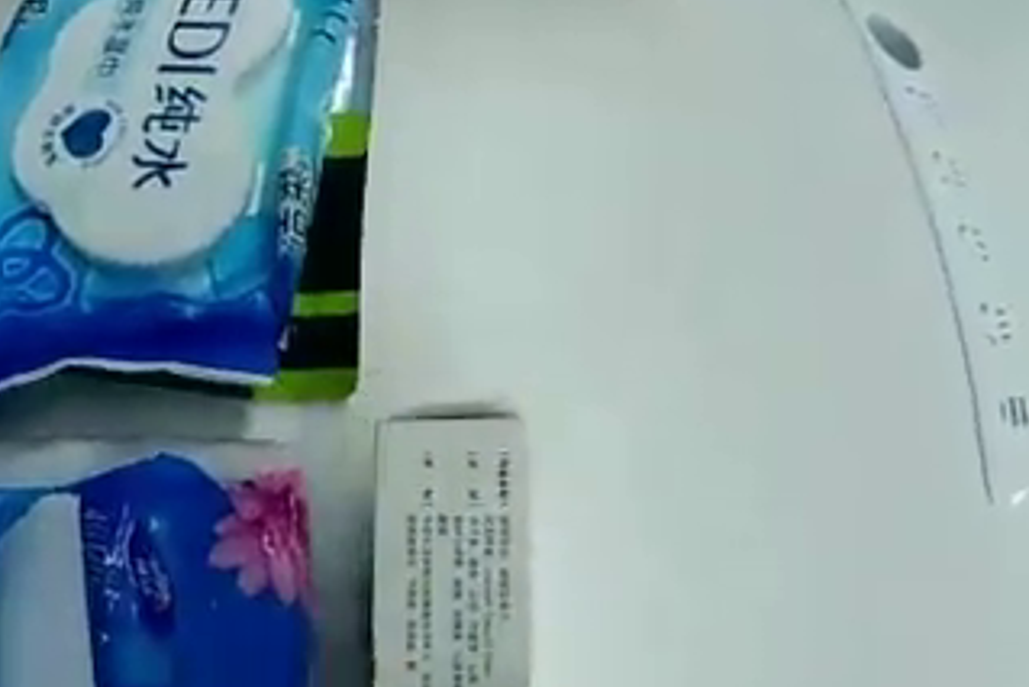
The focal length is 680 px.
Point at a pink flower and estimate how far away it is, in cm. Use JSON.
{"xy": [262, 537], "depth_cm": 13.1}
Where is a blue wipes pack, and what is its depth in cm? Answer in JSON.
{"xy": [140, 149], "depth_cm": 15.5}
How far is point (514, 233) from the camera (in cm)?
20.6
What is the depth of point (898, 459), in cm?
21.5
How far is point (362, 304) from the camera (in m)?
0.192
